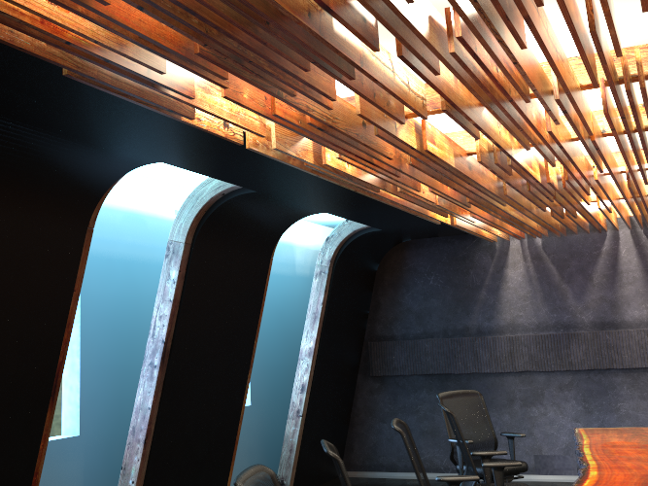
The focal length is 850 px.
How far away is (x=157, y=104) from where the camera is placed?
4.07 m

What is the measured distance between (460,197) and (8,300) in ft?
13.1

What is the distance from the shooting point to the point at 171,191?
9.44m

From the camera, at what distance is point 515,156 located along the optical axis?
594 centimetres

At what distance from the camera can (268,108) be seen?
4423 millimetres

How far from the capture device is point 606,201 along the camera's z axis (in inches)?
335

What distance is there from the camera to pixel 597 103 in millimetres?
7088

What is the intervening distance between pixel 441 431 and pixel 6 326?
7117mm

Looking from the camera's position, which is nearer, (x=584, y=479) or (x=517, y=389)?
(x=584, y=479)

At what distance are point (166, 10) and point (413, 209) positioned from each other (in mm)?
5332

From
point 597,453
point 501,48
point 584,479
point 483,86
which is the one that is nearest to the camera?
point 501,48

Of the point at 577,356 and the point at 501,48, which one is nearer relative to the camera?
the point at 501,48

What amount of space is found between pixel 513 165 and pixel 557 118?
1.36m

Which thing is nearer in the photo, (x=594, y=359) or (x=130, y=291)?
(x=130, y=291)

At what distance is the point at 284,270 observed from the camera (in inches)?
473

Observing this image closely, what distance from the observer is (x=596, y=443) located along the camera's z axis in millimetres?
7576

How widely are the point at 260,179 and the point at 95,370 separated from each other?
265 cm

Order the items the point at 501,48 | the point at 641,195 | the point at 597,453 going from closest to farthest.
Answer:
the point at 501,48
the point at 597,453
the point at 641,195

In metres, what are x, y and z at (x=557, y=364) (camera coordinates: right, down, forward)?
(2.85, 1.47, 10.91)

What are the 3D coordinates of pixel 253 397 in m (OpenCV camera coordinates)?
(-0.89, 1.89, 10.82)

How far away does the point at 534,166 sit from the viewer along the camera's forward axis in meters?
6.73

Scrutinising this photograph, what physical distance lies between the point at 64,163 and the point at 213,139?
3.32 ft

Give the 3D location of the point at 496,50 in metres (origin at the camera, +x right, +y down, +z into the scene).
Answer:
(0.75, -0.84, 3.70)
